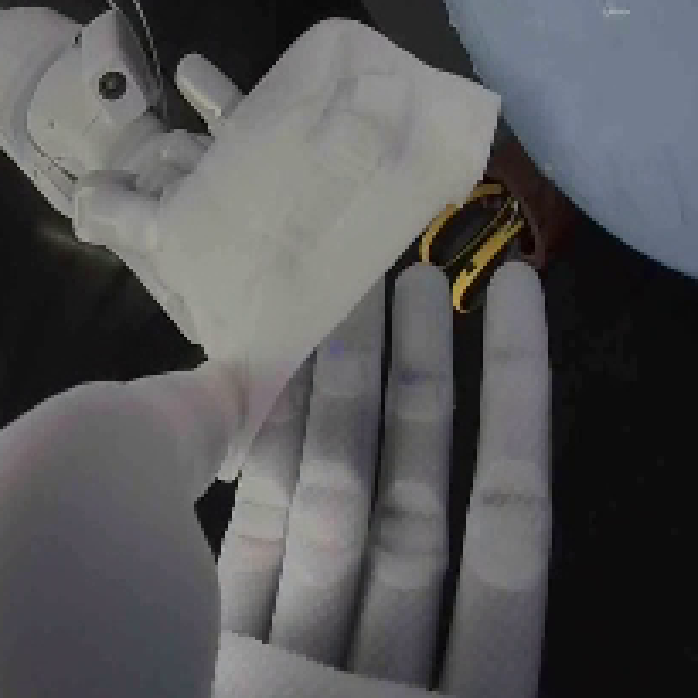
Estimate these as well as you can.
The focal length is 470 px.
- The surface at (15, 212) — depth?
- roughly 936 millimetres
- distance from camera to the surface at (526, 86)?
- roughly 110 millimetres
- For the surface at (549, 233) and the surface at (80, 263), which is farther from the camera?
- the surface at (80, 263)
- Compute the depth of the surface at (410, 22) in camera coordinates.
- roughly 554 millimetres
- distance camera the surface at (124, 321)
- roughly 1175 millimetres
- Please tell me the depth of the surface at (5, 311) as seen from the camera.
- roughly 1027 millimetres
- Calculate the distance from the surface at (5, 311) to the surface at (549, 233).
- roughly 1276 millimetres
